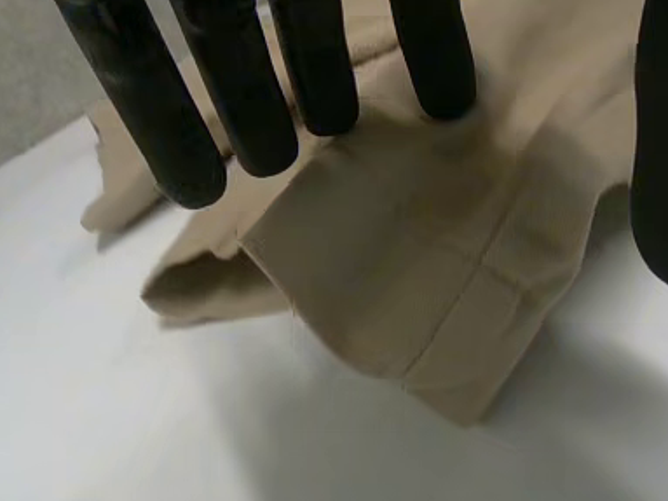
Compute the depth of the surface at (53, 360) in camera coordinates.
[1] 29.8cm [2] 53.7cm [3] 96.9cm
[1]
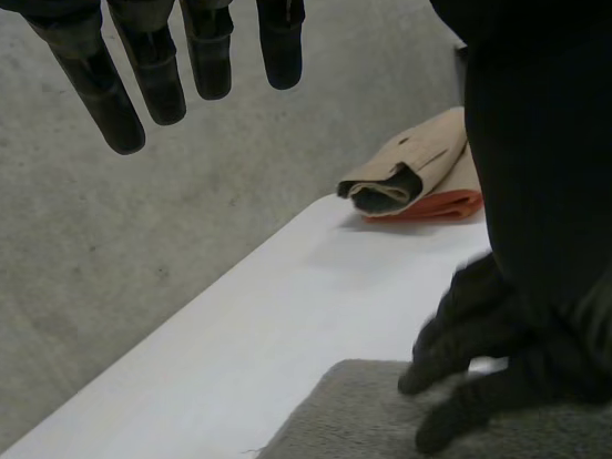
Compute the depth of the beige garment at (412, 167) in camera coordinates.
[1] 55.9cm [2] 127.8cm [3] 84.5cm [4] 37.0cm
[1]
